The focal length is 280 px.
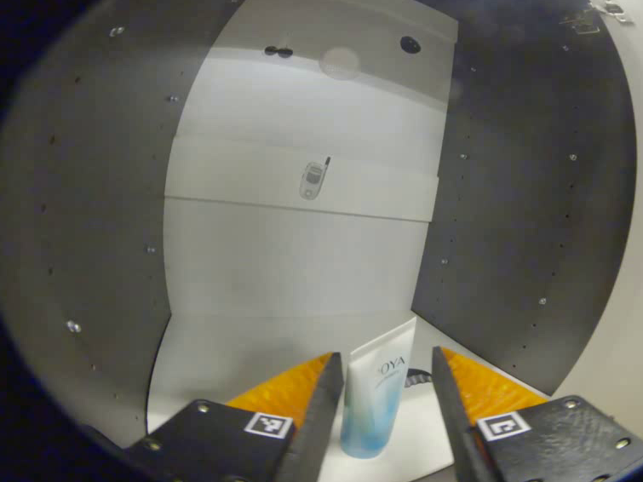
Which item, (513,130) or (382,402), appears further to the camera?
(513,130)

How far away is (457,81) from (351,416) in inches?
18.60

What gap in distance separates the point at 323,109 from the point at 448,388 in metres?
0.33

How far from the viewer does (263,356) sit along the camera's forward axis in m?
0.27

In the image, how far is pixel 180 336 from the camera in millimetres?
270

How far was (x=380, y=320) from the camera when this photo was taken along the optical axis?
1.217 ft

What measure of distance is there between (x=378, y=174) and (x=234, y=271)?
226mm

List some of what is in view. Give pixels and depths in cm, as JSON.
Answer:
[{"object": "white shelf", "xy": [218, 358], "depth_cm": 25.3}, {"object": "open cabinet", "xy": [525, 197], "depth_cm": 22.0}]

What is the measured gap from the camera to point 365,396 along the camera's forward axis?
0.366ft

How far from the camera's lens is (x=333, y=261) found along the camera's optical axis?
346 mm

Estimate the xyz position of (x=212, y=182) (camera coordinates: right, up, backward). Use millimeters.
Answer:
(-126, 70, -284)

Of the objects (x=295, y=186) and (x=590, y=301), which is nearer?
(x=590, y=301)

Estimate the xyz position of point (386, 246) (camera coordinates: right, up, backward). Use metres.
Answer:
(0.087, -0.009, -0.361)

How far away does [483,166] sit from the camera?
0.28m

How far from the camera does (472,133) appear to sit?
0.29 meters

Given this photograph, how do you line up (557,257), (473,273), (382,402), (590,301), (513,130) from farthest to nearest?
(473,273) > (513,130) > (557,257) > (590,301) > (382,402)

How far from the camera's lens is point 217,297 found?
31.7 centimetres

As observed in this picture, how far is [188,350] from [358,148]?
33.6cm
